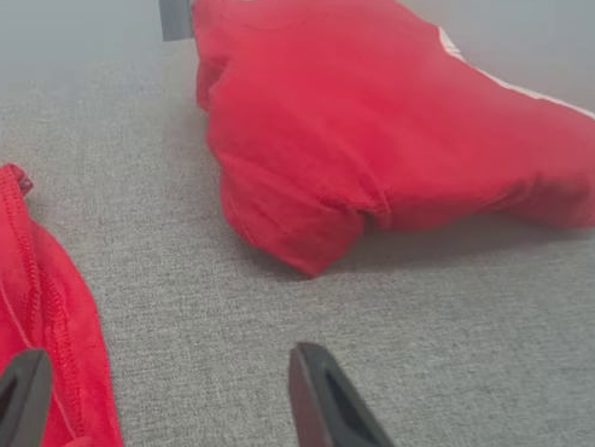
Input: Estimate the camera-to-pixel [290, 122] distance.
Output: Roughly 21.8 cm.
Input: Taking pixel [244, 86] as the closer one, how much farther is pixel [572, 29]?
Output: Roughly 63.6 cm.
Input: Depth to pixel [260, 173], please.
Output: Roughly 21.6 cm.
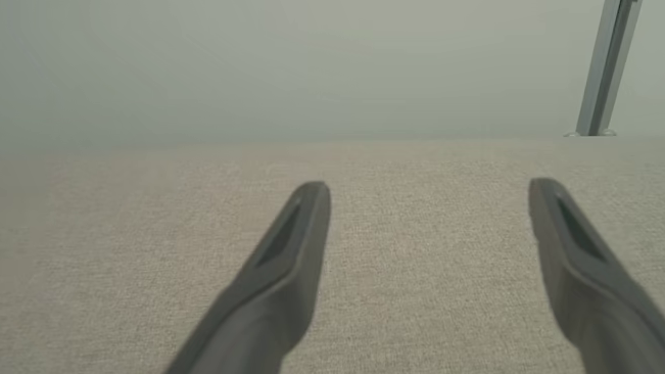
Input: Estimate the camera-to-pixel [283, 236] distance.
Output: Roughly 8.8 cm.
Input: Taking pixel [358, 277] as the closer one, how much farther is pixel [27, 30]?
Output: Roughly 38.5 cm.
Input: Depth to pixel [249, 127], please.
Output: Roughly 77.8 cm.
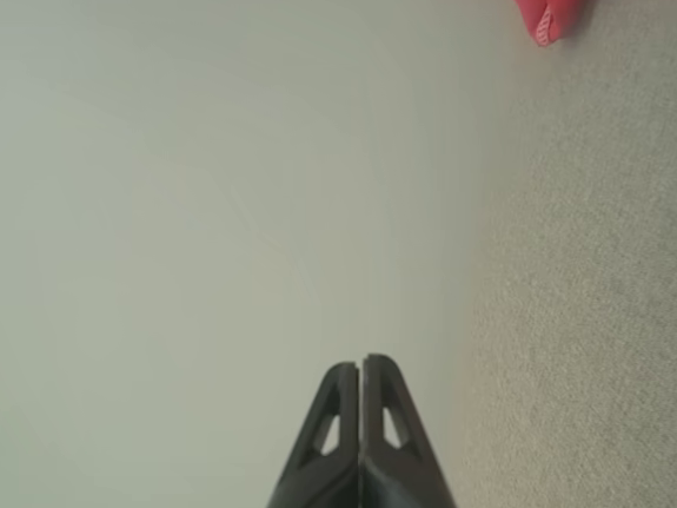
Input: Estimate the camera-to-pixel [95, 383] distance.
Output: Roughly 89.7 cm.
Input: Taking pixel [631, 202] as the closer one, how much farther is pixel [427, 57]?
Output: Roughly 49.5 cm.
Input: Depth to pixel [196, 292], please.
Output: Roughly 83.8 cm.
